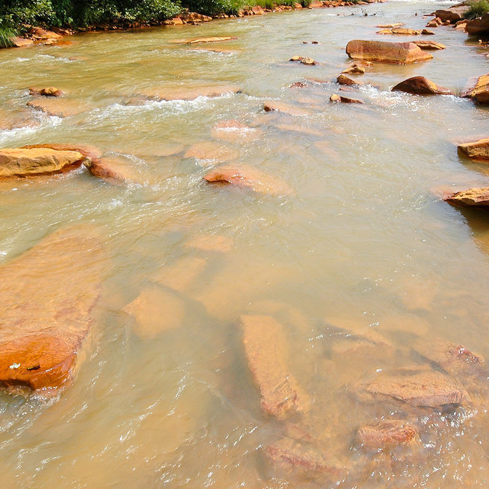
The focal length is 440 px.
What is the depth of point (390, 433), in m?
2.607
